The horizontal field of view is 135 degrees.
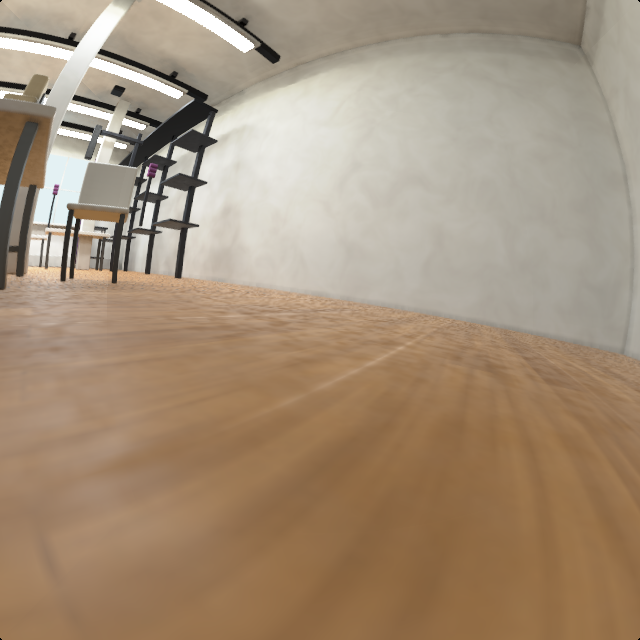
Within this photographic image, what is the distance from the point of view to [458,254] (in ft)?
6.700

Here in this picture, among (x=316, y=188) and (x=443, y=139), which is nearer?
(x=443, y=139)

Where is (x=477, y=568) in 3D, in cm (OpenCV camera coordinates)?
(7.2, 11.3, 7.1)

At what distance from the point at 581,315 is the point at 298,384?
8.028 feet

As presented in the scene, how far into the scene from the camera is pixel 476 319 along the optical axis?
1.990 m

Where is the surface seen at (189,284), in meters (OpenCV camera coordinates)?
(-1.100, -0.299, 2.098)

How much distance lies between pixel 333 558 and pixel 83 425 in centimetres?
18.1

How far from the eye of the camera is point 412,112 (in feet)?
6.908

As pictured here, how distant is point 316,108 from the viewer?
8.852ft

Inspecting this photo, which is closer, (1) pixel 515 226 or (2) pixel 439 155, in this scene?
(1) pixel 515 226

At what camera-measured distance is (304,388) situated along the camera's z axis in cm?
28.8

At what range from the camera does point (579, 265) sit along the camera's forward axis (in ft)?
4.792

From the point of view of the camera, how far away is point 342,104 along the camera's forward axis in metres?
2.510

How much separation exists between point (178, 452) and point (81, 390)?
13.0 centimetres

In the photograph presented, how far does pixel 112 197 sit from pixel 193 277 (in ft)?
8.579

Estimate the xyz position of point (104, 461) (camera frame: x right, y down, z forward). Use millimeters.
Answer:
(-126, 83, 108)

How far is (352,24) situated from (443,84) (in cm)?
146.9

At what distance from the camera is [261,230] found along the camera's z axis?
3192 millimetres

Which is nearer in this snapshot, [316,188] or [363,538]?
[363,538]

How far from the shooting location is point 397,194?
2288 mm

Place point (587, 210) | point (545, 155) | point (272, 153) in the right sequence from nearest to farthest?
point (587, 210), point (545, 155), point (272, 153)

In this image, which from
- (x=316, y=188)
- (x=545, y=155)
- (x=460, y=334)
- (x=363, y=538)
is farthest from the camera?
(x=316, y=188)

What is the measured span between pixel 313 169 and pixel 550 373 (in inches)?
118.11
